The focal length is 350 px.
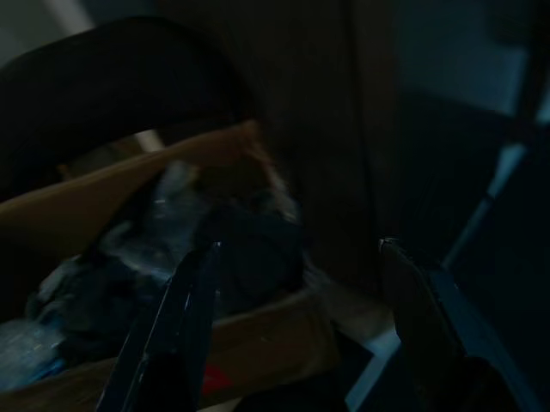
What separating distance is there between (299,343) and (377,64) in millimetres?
335

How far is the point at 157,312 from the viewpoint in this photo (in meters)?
0.073

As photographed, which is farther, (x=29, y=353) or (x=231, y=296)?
(x=29, y=353)

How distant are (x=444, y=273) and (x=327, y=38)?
43.9 cm

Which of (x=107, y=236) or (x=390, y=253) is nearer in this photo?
(x=390, y=253)

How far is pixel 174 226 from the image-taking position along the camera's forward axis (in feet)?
1.547

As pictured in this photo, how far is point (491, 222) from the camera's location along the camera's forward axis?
96.9cm

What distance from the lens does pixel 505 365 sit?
0.063 metres

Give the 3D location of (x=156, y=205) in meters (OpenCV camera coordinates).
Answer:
(-0.153, 0.003, 0.454)

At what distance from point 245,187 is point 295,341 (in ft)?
0.970

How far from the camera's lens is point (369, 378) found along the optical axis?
781 mm

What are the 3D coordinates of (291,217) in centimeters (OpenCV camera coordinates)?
(1.6, 1.6, 38.0)

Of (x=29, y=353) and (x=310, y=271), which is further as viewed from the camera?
(x=29, y=353)

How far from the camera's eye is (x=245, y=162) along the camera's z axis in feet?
1.856

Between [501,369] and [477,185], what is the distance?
94.5cm

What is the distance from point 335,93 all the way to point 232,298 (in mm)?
335

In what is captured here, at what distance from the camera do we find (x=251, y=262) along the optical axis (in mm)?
333

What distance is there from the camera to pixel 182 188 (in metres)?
0.477

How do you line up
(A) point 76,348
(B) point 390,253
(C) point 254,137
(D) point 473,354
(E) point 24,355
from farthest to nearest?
(C) point 254,137 → (E) point 24,355 → (A) point 76,348 → (B) point 390,253 → (D) point 473,354

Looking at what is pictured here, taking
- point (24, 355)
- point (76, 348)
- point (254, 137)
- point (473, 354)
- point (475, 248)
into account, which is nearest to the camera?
point (473, 354)

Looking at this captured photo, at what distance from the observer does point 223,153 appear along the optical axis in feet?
1.818

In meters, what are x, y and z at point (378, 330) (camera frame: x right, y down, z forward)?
(0.244, 0.305, 0.851)

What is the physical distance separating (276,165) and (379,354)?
0.580 metres
